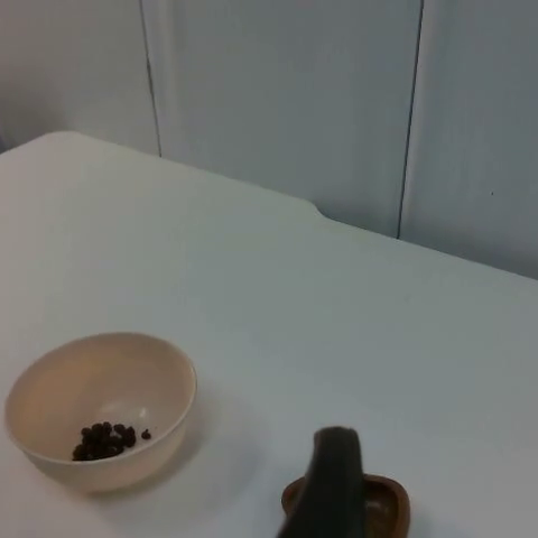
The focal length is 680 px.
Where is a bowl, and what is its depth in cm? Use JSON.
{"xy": [102, 409], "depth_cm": 59.9}
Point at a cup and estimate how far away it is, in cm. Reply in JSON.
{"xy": [380, 506], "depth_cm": 51.1}
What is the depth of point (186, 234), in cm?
86.3
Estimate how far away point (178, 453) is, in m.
0.570
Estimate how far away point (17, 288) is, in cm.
76.3
